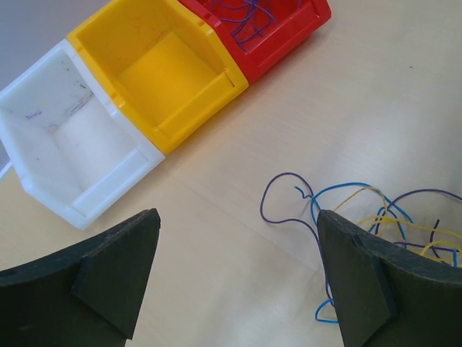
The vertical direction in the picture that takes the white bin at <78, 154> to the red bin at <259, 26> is up.
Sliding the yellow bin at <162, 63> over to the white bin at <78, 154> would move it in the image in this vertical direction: down.
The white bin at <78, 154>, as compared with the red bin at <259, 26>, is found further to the left in the image.
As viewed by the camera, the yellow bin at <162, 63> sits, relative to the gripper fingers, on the left.
